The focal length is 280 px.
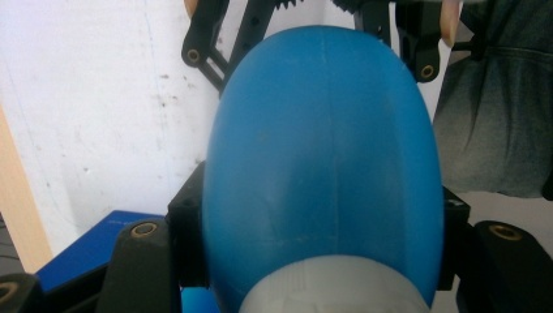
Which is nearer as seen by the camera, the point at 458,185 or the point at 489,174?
the point at 489,174

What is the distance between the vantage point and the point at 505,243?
67 millimetres

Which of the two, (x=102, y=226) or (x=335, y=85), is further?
(x=102, y=226)

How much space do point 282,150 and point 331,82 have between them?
0.067ft

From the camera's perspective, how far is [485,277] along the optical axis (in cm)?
6.4

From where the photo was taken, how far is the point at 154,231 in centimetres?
7.3

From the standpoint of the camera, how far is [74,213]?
15.66 inches

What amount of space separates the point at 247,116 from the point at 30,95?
39.4 cm

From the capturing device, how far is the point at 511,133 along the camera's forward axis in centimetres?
37.8

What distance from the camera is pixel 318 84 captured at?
0.226ft

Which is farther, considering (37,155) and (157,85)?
(37,155)

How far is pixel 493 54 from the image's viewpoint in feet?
1.322

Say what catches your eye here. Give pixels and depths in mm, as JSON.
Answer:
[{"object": "blue bottle", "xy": [322, 162], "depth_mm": 66}]

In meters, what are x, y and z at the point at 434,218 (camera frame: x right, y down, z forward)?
(0.039, 0.015, 0.070)

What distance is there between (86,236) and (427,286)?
378mm

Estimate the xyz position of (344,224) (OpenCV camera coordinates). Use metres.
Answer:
(0.016, 0.016, 0.065)

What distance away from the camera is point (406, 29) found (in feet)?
0.370

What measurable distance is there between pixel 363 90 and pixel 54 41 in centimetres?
37.2
